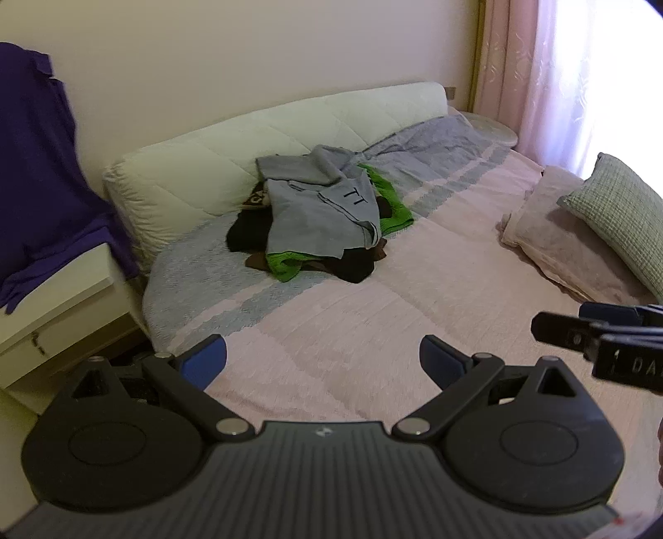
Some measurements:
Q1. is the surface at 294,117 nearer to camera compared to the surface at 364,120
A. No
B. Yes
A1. B

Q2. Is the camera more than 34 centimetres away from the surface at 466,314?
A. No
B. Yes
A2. B

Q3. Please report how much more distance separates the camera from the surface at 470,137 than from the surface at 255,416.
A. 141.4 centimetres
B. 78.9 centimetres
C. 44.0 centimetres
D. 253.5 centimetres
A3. B

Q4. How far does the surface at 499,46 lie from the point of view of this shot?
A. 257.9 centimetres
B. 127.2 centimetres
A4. B

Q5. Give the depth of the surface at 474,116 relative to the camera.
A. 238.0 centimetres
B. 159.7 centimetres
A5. B

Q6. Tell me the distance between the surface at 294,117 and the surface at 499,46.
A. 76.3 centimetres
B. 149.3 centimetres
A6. B

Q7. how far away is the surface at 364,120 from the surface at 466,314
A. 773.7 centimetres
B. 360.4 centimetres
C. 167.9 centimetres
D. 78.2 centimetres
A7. D

